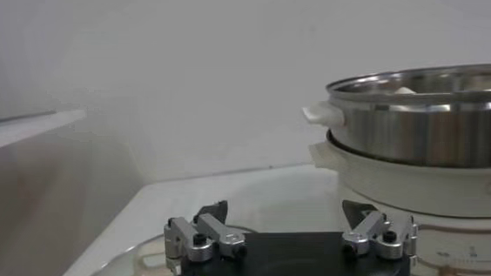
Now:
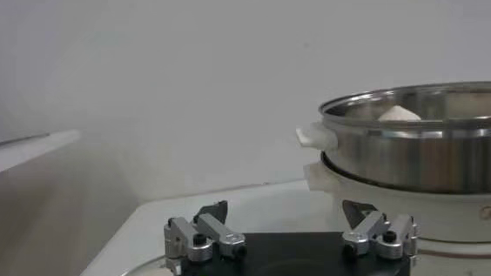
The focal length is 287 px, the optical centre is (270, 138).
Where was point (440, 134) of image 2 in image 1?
[448, 107]
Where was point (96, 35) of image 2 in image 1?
[102, 14]
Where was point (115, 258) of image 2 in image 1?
[120, 234]
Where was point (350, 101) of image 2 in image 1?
[357, 83]
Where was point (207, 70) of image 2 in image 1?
[213, 52]
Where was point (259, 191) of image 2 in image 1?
[263, 174]
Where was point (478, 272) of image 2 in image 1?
[481, 247]
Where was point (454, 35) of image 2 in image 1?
[464, 20]
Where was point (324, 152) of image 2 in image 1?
[330, 131]
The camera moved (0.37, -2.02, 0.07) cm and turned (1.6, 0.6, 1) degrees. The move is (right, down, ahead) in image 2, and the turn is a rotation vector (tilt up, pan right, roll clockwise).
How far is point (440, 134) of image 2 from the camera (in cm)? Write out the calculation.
Match in image 1: (448, 107)
Lens distortion: small
With the camera's turn undone = (448, 107) rotated by (-1.6, -0.6, -1) degrees = (443, 112)
Disparity in y = 112 - 134 = -22 px
Pixels from centre = 112 - 138 = -26 px
Depth = (focal length * move down - pixels from centre * move ahead) / disparity = (287 * (-2.02) - (-26) * 0.07) / (-22) = (-579.74 - (-1.82)) / (-22) = -577.92 / (-22) = 26.3 cm
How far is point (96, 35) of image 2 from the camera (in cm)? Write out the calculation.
Match in image 1: (102, 14)
Lens distortion: small
With the camera's turn undone = (102, 14) rotated by (-1.6, -0.6, -1) degrees = (98, 26)
Disparity in y = 26 - 35 = -9 px, too small to triangulate
Estimated depth ≈ 62.1 cm
